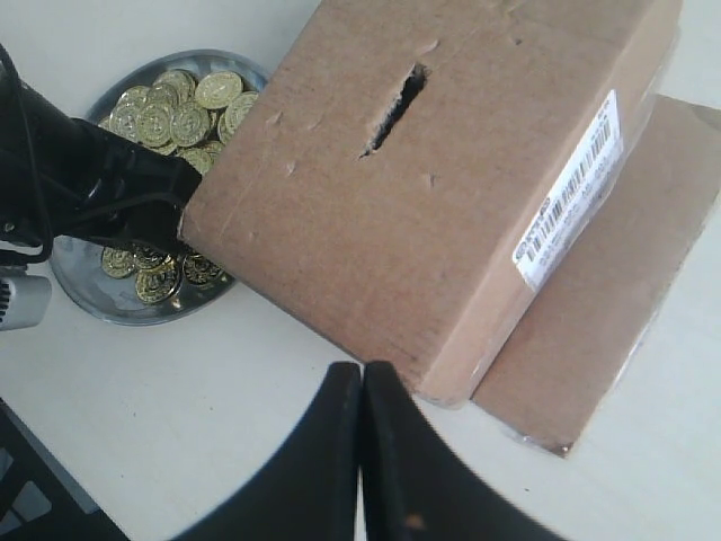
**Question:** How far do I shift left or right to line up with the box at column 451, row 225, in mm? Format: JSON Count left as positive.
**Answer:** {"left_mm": -36}

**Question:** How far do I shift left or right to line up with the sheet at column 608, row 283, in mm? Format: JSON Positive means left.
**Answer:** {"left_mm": -127}

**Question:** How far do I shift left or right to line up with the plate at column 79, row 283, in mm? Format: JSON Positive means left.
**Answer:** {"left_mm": 187}

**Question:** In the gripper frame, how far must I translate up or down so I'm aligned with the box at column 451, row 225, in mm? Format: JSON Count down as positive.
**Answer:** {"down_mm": -9}

